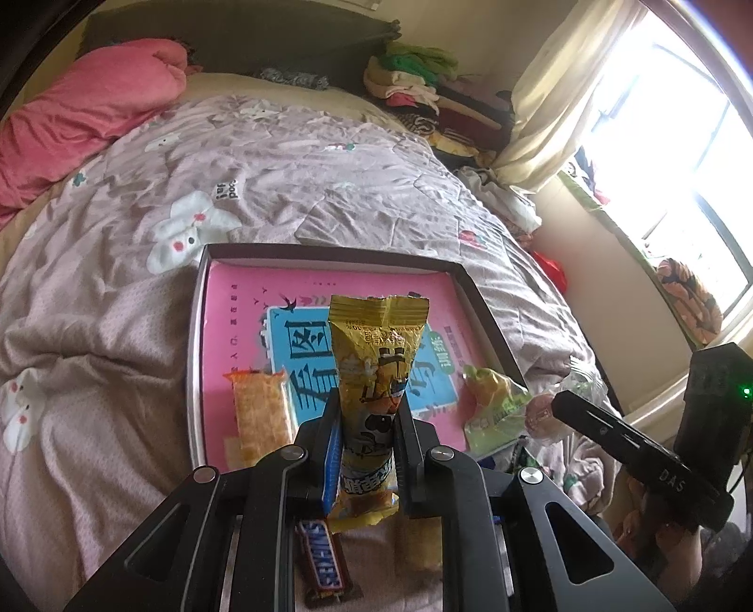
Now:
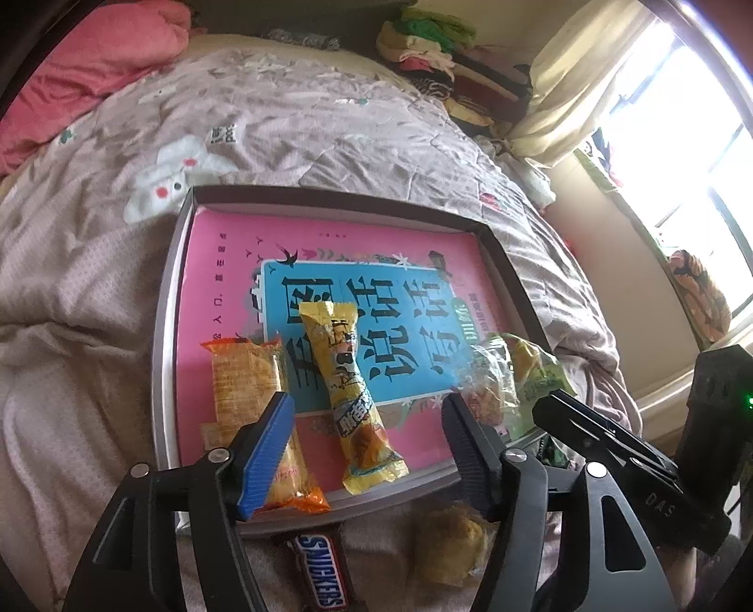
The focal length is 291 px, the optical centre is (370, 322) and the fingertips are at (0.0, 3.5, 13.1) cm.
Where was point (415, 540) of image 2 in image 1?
[399, 531]
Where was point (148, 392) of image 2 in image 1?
[183, 411]
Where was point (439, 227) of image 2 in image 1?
[418, 270]
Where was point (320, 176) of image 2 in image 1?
[312, 228]
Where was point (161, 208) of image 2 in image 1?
[179, 261]
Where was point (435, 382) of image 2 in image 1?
[413, 403]
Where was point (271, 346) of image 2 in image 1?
[279, 376]
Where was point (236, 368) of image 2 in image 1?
[253, 392]
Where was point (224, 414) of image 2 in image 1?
[245, 427]
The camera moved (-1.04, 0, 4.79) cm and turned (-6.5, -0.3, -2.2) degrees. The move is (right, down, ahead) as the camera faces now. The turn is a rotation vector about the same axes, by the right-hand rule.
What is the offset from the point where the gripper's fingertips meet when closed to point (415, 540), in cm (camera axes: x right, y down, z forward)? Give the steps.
Same point in image 1: (399, 531)
Lens distortion: large, but it mostly cancels out here
With the camera's turn undone = (399, 531) rotated by (6.5, 0.3, 2.2) degrees = (392, 486)
Shift in y = 486 − 540 = -54 px
Pixels from centre = 486 − 322 = 164 px
Depth = (focal length × move down − pixels from centre × move ahead) / shift = (291 × 0 − 164 × 4.79) / (-54) = (0 − 785.56) / (-54) = -785.56 / (-54) = 14.5 cm
Right of the camera ≈ 2.9 cm
Down from the camera ≈ 13.8 cm
From the fingertips = (right, down, depth) − fingertips = (2.9, 13.8, 14.5) − (0.0, 3.5, 13.1) = (2.9, 10.3, 1.4) cm
If I closed now, would that point be between the fingertips? no
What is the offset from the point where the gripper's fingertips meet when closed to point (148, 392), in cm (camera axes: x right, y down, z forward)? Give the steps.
Same point in image 1: (183, 411)
Lens distortion: too large to triangulate
Estimated depth ≈ 12.2 cm
Right of the camera ≈ -12.1 cm
Down from the camera ≈ 3.8 cm
From the fingertips = (right, down, depth) − fingertips = (-12.1, 3.8, 12.2) − (0.0, 3.5, 13.1) = (-12.1, 0.3, -0.9) cm
If I closed now, would that point be between the fingertips? no
